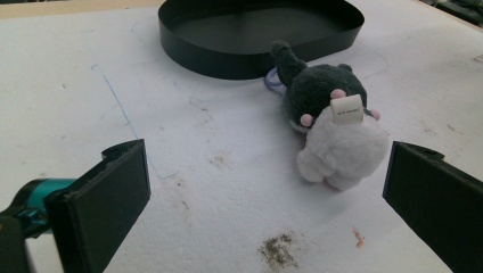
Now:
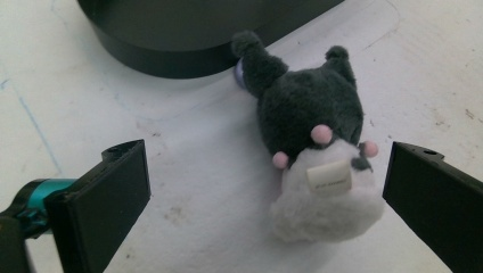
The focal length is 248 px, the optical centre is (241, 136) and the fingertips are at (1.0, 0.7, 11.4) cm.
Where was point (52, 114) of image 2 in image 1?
[126, 88]
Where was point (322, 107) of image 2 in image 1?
[338, 81]
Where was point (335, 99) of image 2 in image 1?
[346, 79]
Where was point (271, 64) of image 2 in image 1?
[298, 62]
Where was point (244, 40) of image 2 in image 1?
[279, 44]
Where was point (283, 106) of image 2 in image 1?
[309, 81]
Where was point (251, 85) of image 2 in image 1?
[283, 73]
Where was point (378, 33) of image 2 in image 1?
[372, 71]
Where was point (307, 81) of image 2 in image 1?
[325, 67]
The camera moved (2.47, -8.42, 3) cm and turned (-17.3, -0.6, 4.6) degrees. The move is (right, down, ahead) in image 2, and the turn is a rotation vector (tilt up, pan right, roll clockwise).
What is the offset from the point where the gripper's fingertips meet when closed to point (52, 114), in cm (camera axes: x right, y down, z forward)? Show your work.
Same point in image 1: (126, 88)
Lens distortion: small
Corrected for the turn = (126, 88) rotated by (17.3, 0.6, -4.6) degrees = (110, 14)
Parallax in y = 14 - 114 = -100 px
Pixels from centre = 14 - 136 = -122 px
Depth = (focal length · move down - pixels from centre · move ahead) / parallax = (248 · (-8.42) - (-122) · 3) / (-100) = (-2088.16 - (-366)) / (-100) = -1722.16 / (-100) = 17.2 cm
Right of the camera = (x - centre x) · depth / focal length = (52 - 241) · 17.2 / 248 = -13.1 cm
Down from the camera = (y - centre y) · depth / focal length = (114 - 136) · 17.2 / 248 = -1.5 cm
Offset = (right, down, depth) - fingertips = (-13.1, -1.5, 17.2) - (1.0, 0.7, 11.4) = (-14.1, -2.2, 5.8) cm
Between the fingers? no
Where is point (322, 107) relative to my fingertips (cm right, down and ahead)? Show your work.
Same point in image 1: (338, 81)
Lens distortion: small
Corrected for the turn = (338, 81) rotated by (17.3, 0.6, -4.6) degrees = (345, -16)
Parallax in y = -16 - 107 = -123 px
Pixels from centre = -16 - 136 = -152 px
Depth = (focal length · move down - pixels from centre · move ahead) / parallax = (248 · (-8.42) - (-152) · 3) / (-123) = (-2088.16 - (-456)) / (-123) = -1632.16 / (-123) = 13.3 cm
Right of the camera = (x - centre x) · depth / focal length = (322 - 241) · 13.3 / 248 = 4.3 cm
Down from the camera = (y - centre y) · depth / focal length = (107 - 136) · 13.3 / 248 = -1.6 cm
Offset = (right, down, depth) - fingertips = (4.3, -1.6, 13.3) - (1.0, 0.7, 11.4) = (3.3, -2.3, 1.9) cm
Between the fingers? no
